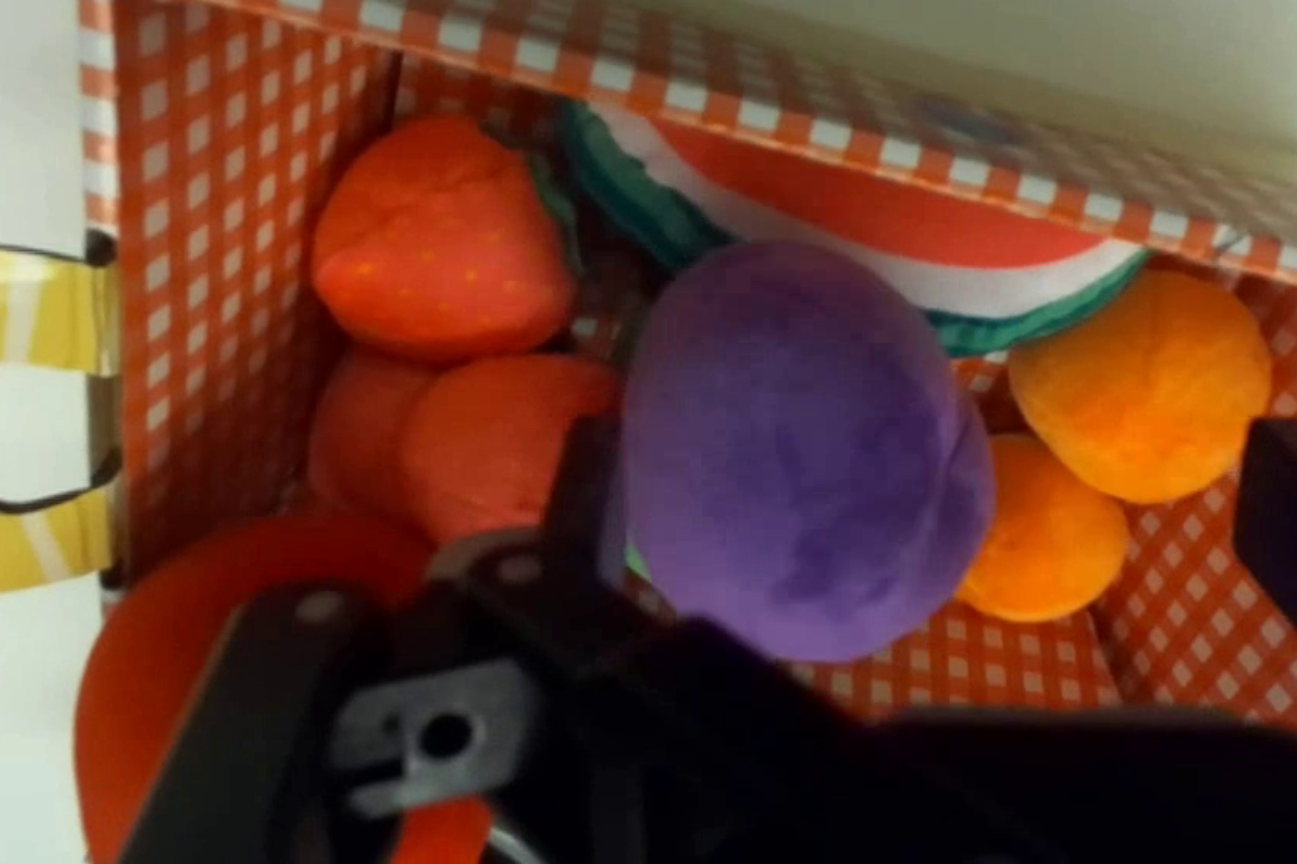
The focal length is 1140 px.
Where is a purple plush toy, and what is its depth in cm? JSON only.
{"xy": [801, 453], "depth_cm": 19.3}
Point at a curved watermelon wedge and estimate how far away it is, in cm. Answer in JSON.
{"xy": [855, 211], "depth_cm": 22.7}
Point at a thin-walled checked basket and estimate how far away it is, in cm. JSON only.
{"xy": [213, 211], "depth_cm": 20.7}
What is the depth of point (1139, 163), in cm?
20.8
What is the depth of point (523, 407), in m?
0.23
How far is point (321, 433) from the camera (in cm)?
26.4
